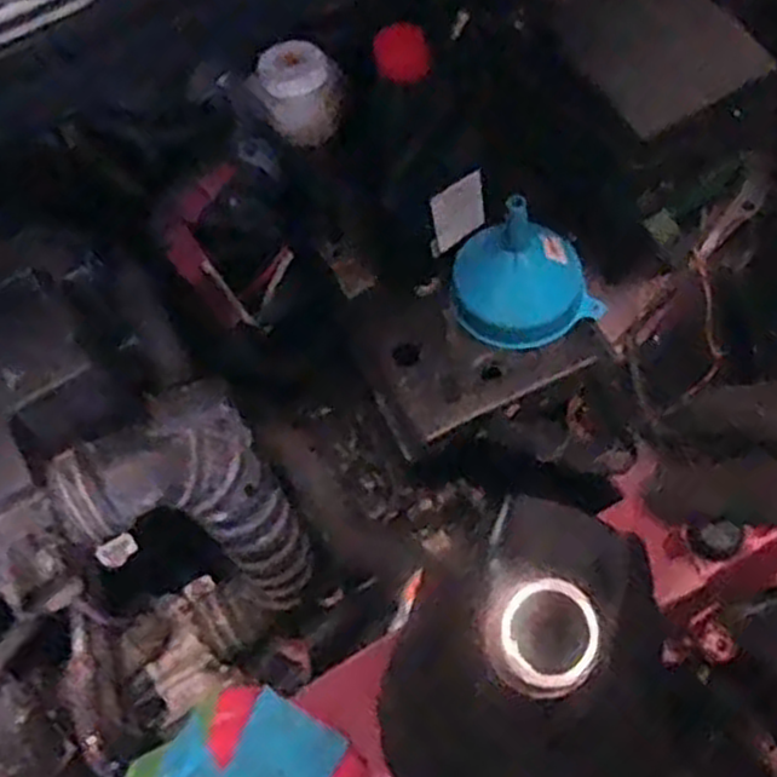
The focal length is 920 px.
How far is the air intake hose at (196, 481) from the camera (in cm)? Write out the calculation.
Edge pixels: (163, 393), (285, 611)
True size: about 17.2 cm
Size in pixels = sqrt((285 - 163)^2 + (611 - 393)^2) = 250 px
Depth = focal length * true size / size in pixels = 920 * 17.2 / 250 = 63.3 cm
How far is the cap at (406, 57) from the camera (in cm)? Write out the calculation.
Edge pixels: (402, 22), (402, 86)
True size: about 4.8 cm
Size in pixels = 86 - 22 = 64 px
Depth = focal length * true size / size in pixels = 920 * 4.8 / 64 = 69.0 cm
